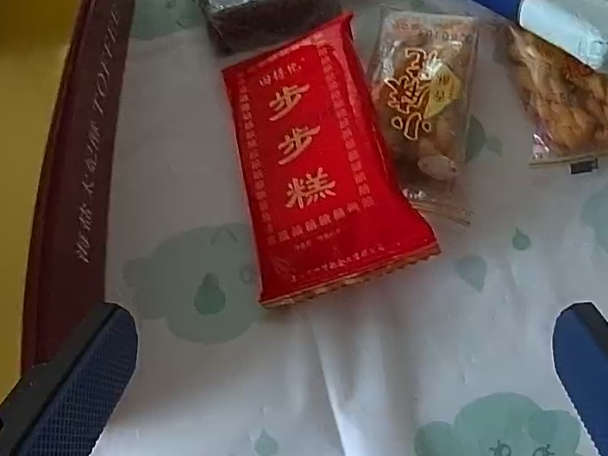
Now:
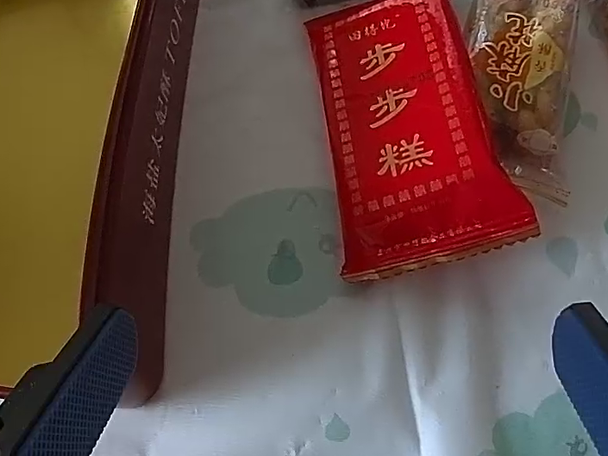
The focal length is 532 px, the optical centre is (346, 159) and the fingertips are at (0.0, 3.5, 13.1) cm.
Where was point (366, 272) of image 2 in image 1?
[282, 298]
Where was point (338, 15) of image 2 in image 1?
[250, 61]
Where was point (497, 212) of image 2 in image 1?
[397, 235]
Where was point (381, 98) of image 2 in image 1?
[288, 137]
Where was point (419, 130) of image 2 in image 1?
[322, 164]
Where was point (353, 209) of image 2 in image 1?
[266, 240]
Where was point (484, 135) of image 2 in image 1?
[382, 165]
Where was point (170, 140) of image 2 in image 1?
[101, 185]
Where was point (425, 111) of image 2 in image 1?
[328, 146]
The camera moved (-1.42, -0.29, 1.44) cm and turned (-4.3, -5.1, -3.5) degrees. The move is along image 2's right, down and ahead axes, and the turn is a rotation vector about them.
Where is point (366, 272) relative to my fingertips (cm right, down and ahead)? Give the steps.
In image 1: (282, 298)
Lens distortion: small
Corrected for the turn = (282, 298) rotated by (4.3, 5.1, 3.5) degrees = (323, 253)
Disparity in x = 323 − 366 = -43 px
Pixels from centre = 323 − 346 = -23 px
Depth = (focal length × move right − pixels from centre × move ahead) / disparity = (532 × (-1.42) − (-23) × 1.44) / (-43) = (-755.44 − (-33.12)) / (-43) = -722.32 / (-43) = 16.8 cm
Right of the camera = (x − centre x) × depth / focal length = (366 − 346) × 16.8 / 532 = 0.6 cm
Down from the camera = (y − centre y) × depth / focal length = (272 − 159) × 16.8 / 532 = 3.6 cm
From the fingertips = (right, down, depth) − fingertips = (0.6, 3.6, 16.8) − (0.0, 3.5, 13.1) = (0.6, 0.1, 3.7) cm
Would closing now pinch that exact spot? no
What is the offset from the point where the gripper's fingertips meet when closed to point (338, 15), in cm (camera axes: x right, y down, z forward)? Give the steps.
In image 1: (250, 61)
Lens distortion: small
Corrected for the turn = (250, 61) rotated by (4.3, 5.1, 3.5) degrees = (304, 16)
Disparity in x = 304 − 338 = -34 px
Pixels from centre = 304 − 346 = -42 px
Depth = (focal length × move right − pixels from centre × move ahead) / disparity = (532 × (-1.42) − (-42) × 1.44) / (-34) = (-755.44 − (-60.48)) / (-34) = -694.96 / (-34) = 20.4 cm
Right of the camera ≈ -0.3 cm
Down from the camera ≈ -5.7 cm
From the fingertips = (right, down, depth) − fingertips = (-0.3, -5.7, 20.4) − (0.0, 3.5, 13.1) = (-0.3, -9.2, 7.3) cm
Would closing now pinch that exact spot? no
